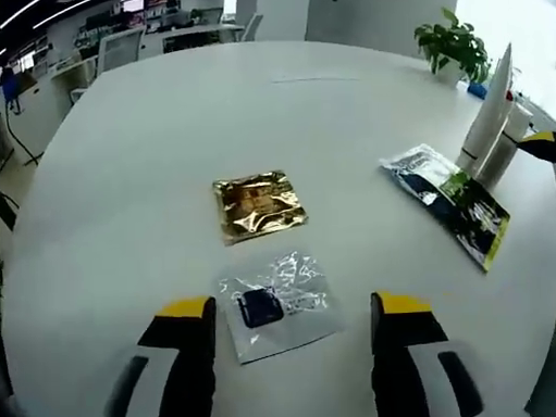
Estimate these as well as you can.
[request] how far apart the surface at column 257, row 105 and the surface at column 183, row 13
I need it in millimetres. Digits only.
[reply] 3396
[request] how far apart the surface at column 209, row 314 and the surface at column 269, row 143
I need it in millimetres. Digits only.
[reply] 191
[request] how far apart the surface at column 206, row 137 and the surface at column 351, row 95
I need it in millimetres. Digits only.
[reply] 281
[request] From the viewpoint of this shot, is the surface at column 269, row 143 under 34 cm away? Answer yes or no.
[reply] yes
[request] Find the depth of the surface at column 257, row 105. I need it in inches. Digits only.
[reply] 12.2
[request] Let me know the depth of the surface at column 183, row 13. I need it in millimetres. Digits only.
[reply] 2135
